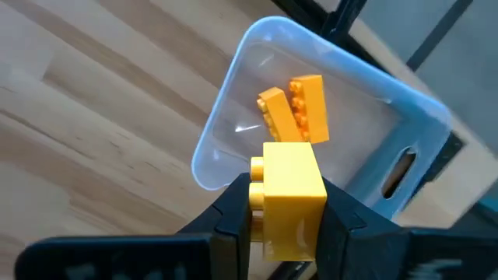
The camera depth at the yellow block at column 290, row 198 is 80 millimetres.
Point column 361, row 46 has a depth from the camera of 259 millimetres.
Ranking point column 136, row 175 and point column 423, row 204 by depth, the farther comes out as point column 423, row 204.
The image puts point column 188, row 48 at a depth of 240 millimetres.
